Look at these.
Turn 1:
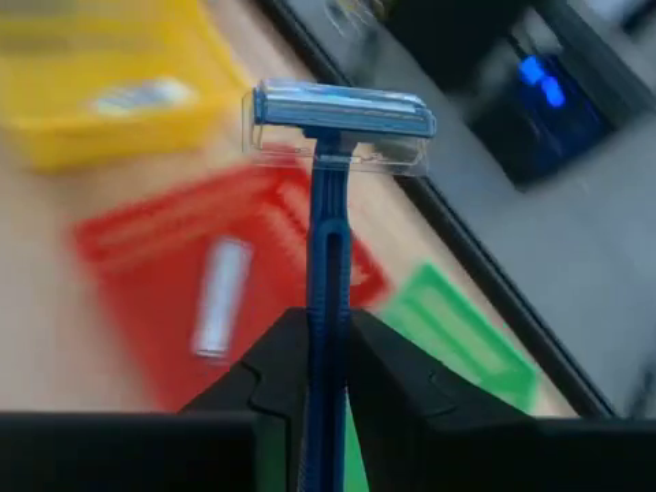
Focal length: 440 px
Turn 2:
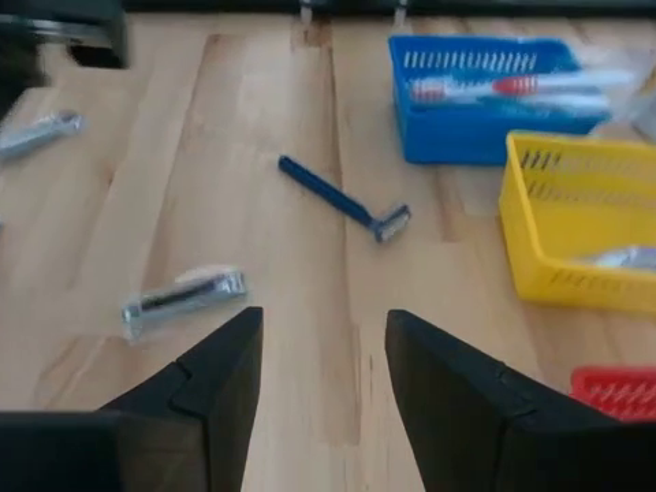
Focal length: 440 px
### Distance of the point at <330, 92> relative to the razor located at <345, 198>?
14.8 centimeters.

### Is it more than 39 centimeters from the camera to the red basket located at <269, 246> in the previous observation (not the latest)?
No.

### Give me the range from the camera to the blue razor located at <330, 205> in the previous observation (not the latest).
9.7 centimeters.

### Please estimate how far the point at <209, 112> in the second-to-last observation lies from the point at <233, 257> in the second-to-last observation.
9.6 centimeters.

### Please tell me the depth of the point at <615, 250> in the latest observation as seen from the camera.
33.1 centimeters.

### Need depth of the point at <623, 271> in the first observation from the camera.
244.9 centimeters.

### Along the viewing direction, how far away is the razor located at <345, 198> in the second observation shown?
33.4 centimeters.

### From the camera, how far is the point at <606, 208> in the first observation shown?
269.4 centimeters.

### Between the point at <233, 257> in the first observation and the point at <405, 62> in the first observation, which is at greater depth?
The point at <405, 62> in the first observation.

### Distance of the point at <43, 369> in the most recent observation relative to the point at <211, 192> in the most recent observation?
16.7 centimeters.

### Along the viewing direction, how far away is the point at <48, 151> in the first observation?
23.7 centimeters.

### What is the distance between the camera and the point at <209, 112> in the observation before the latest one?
28.4 centimeters.

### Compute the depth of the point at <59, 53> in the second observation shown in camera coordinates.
44.8 centimeters.

